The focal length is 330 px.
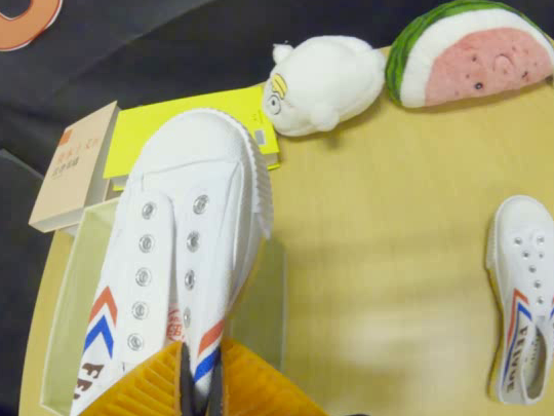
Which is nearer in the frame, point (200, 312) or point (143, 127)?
point (200, 312)

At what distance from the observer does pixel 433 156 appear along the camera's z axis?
406 millimetres

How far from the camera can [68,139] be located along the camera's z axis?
0.544 m

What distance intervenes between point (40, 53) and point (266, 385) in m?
0.780

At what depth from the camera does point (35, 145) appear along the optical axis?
0.717m

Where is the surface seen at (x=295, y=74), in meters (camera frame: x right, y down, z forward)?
(0.034, -0.207, 0.420)

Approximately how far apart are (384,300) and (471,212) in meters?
0.159

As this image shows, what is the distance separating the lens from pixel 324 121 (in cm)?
42.9

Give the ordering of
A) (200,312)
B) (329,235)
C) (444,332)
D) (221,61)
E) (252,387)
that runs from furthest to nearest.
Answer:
1. (221,61)
2. (329,235)
3. (444,332)
4. (200,312)
5. (252,387)

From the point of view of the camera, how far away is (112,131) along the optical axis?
0.515m

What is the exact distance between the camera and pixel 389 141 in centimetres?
44.5

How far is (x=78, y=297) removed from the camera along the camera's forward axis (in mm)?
308

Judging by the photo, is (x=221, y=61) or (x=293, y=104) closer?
(x=293, y=104)

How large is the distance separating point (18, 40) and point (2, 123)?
300mm

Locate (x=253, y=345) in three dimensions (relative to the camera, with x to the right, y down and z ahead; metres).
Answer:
(-0.015, 0.139, 0.269)

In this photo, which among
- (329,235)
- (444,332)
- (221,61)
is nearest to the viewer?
(444,332)

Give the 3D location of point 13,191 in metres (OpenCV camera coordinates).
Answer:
(-0.739, -0.054, 0.722)

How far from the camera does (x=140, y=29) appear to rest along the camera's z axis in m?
0.520

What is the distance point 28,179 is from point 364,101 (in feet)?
3.017

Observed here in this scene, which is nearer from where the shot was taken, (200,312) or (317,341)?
(200,312)

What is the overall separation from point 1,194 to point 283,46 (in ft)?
2.772

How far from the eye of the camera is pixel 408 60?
0.376 m

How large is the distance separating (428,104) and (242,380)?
1.478 feet
